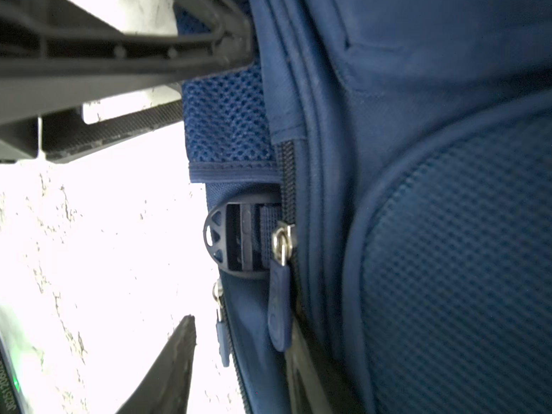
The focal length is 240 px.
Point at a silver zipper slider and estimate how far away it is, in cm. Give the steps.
Position in the image: (283, 237)
Opposite edges: (284, 223), (284, 265)
Size in pixels = 265 - 223 = 42 px
Real size ≈ 1.4 cm
Depth = focal length * real size / size in pixels = 240 * 1.4 / 42 = 8.0 cm
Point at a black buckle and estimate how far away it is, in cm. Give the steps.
Position in the image: (232, 220)
Opposite edges: (231, 274), (245, 193)
Size in pixels = sqrt((245 - 231)^2 + (274 - 193)^2) = 82 px
Real size ≈ 3.2 cm
Depth = focal length * real size / size in pixels = 240 * 3.2 / 82 = 9.4 cm
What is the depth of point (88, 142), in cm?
9.5
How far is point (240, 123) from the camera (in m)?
0.091
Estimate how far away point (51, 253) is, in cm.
19.6
